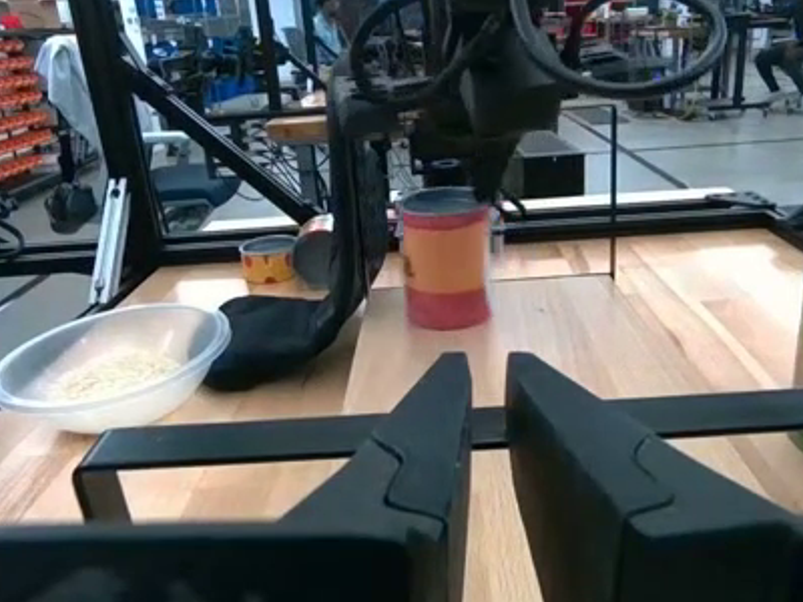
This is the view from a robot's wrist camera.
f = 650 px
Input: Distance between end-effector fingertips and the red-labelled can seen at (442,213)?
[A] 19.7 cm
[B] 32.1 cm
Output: B
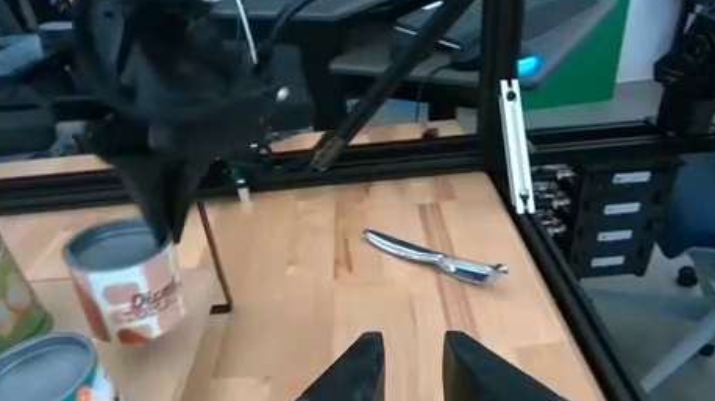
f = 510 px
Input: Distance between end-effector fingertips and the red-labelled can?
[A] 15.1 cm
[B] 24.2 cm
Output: B
